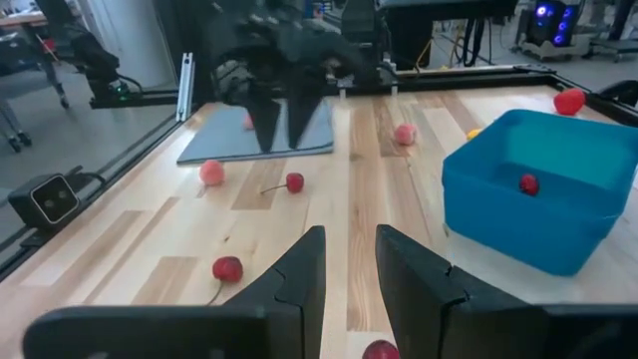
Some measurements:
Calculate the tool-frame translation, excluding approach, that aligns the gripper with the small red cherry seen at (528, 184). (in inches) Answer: It's 8.1 inches right and 2.6 inches down.
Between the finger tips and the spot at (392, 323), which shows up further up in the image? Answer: In the image, the finger tips appear further up.
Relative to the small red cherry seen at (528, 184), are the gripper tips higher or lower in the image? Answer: In the image, the gripper tips appear lower than the small red cherry seen at (528, 184).
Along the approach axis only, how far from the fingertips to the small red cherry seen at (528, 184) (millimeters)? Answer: Something like 214 millimeters.
